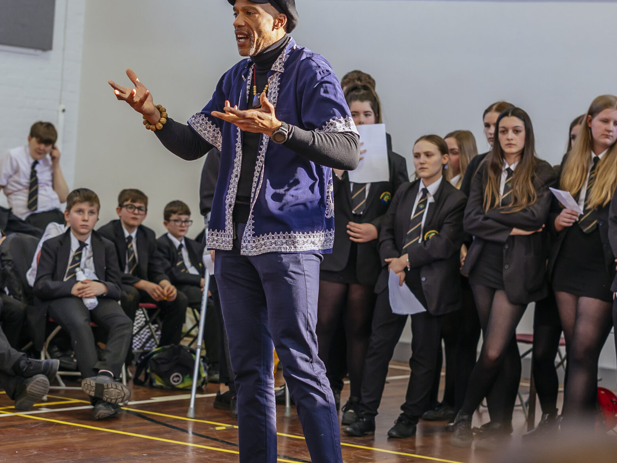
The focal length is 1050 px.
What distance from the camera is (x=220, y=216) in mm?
3242

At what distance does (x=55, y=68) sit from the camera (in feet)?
31.2

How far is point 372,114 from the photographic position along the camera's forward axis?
17.4ft

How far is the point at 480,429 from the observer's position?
17.6 feet

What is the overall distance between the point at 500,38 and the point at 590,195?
3.29 m

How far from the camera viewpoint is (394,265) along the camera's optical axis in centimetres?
528

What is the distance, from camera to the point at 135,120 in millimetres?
9569

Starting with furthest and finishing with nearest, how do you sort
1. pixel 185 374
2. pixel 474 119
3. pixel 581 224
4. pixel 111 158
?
pixel 111 158 > pixel 474 119 > pixel 185 374 > pixel 581 224

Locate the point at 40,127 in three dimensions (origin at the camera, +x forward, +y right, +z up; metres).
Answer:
(8.32, -2.15, 0.83)

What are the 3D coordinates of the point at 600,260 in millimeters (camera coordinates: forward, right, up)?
(4968, 1363, -137)

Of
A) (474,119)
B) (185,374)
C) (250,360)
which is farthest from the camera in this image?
(474,119)

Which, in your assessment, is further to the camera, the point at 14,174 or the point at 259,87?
the point at 14,174

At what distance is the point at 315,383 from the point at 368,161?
2.35 metres

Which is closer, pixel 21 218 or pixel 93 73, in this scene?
pixel 21 218

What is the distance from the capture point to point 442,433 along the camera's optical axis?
18.0 ft

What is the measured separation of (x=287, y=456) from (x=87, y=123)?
5.88 m

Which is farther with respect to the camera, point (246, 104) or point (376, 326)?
point (376, 326)

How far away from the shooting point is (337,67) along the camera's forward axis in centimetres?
865

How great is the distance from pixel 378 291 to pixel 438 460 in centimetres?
100

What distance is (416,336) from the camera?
5418mm

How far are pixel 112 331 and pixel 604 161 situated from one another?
2.80m

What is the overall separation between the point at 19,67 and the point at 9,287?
3363mm

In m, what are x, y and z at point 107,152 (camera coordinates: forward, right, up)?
(9.66, -1.87, 0.73)
